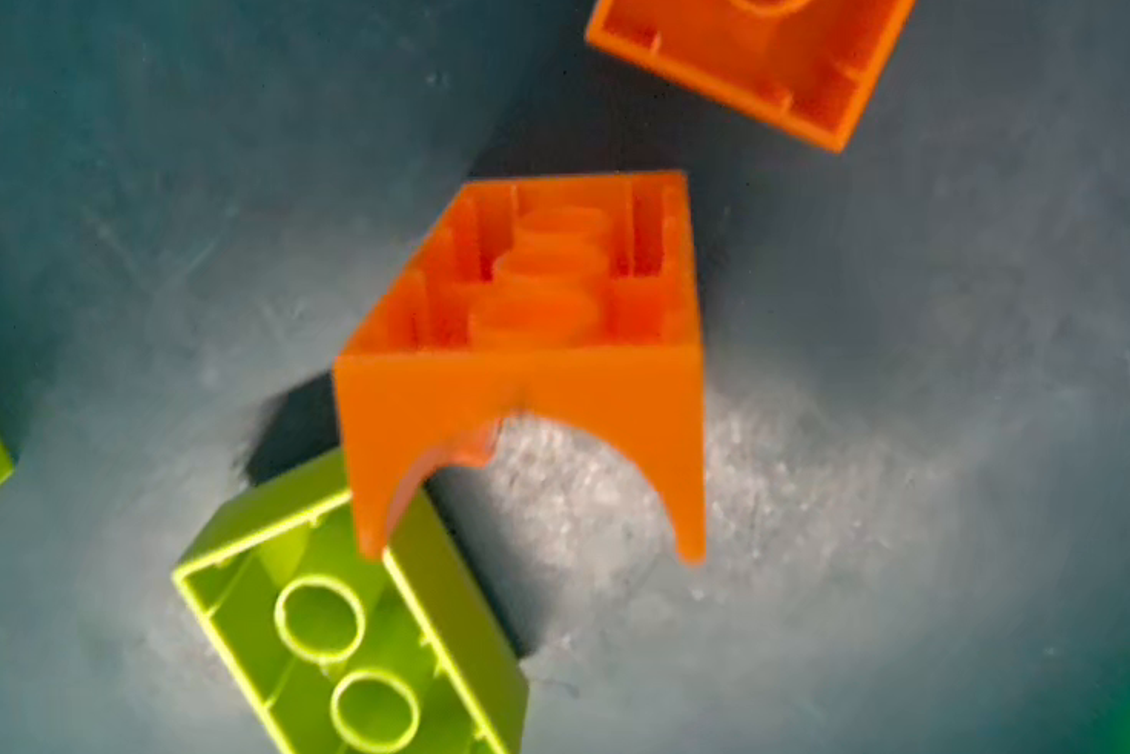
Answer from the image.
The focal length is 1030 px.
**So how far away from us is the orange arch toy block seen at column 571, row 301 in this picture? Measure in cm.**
The image puts the orange arch toy block seen at column 571, row 301 at a depth of 10.4 centimeters.

